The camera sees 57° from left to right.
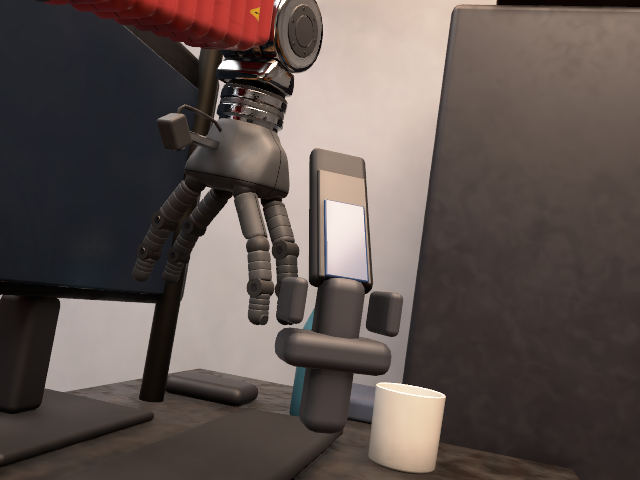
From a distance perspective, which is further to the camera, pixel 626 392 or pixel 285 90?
pixel 626 392

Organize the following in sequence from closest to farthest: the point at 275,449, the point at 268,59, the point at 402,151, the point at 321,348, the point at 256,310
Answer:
1. the point at 321,348
2. the point at 256,310
3. the point at 268,59
4. the point at 275,449
5. the point at 402,151

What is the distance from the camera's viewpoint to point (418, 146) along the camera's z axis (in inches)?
61.96

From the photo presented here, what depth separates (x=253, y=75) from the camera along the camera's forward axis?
49.6cm

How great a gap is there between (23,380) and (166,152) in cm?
35.6

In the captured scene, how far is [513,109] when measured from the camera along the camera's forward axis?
0.92 metres

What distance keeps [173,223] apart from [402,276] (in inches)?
41.79

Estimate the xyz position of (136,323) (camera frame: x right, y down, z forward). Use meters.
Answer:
(-0.531, 0.242, 1.706)

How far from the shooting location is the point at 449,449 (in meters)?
0.84

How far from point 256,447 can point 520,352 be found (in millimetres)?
447

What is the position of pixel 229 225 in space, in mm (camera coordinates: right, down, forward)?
(-257, -41, 1676)

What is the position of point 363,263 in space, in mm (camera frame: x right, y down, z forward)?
(34, 18, 463)

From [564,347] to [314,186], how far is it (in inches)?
21.50

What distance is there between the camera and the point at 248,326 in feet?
5.32

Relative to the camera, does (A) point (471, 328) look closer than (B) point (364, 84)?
Yes

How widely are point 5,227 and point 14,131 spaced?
0.304 ft

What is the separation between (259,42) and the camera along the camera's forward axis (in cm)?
47.8

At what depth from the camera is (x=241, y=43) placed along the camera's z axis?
46.4 cm

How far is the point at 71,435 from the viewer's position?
597 millimetres

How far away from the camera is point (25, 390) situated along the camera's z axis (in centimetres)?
64.2

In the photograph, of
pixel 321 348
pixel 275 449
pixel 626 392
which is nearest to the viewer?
pixel 321 348

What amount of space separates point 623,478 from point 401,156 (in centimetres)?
96.5
